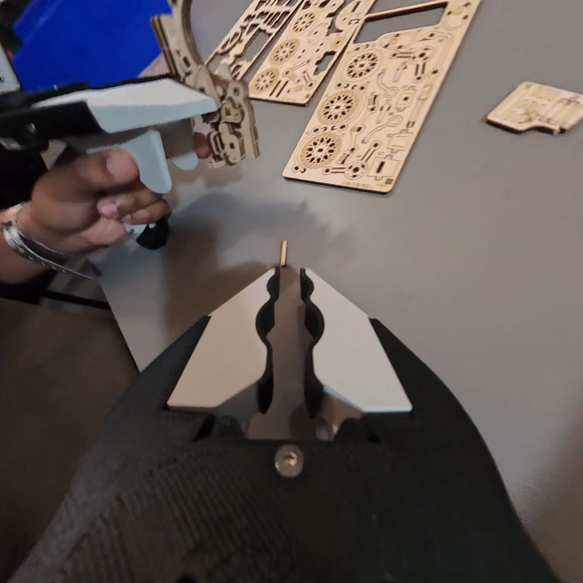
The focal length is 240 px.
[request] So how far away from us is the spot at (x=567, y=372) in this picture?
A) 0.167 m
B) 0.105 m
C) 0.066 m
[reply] B
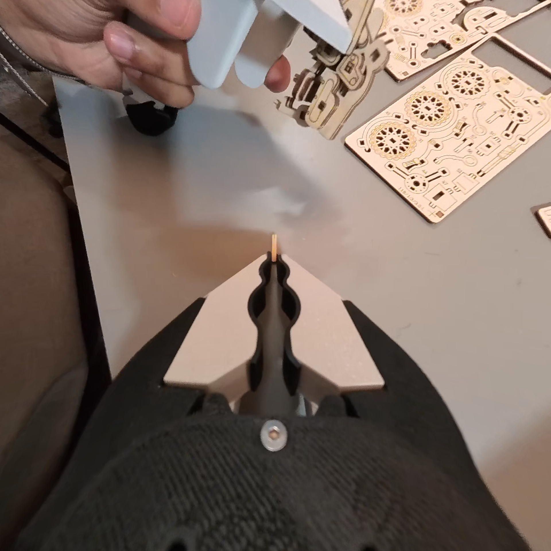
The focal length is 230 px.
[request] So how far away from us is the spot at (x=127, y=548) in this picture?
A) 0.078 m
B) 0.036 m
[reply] B
